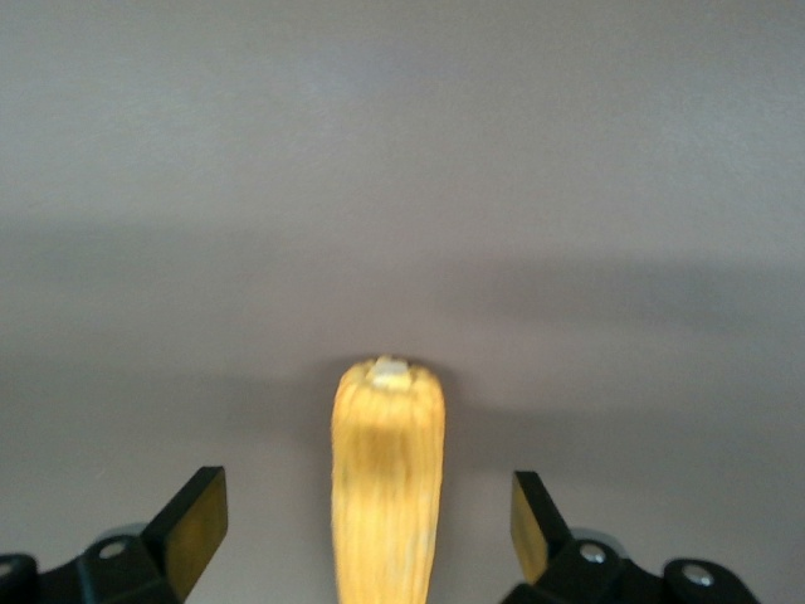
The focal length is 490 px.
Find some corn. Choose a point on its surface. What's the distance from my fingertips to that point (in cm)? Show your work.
Where the fingertips would meet: at (373, 481), depth ~ 16.4 cm
Corn: at (390, 402), depth ~ 20.3 cm
Forward = object depth - fingertip depth = 20.3 - 16.4 = 3.9 cm
Right of the fingertips ~ 0.5 cm
Down from the fingertips ~ -1.9 cm
Distance = sqrt(forward**2 + right**2 + down**2) = sqrt(3.9**2 + 0.5**2 + (-1.9)**2) = 4.4 cm
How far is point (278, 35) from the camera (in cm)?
21.0
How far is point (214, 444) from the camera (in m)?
0.26
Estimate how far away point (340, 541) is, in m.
0.22
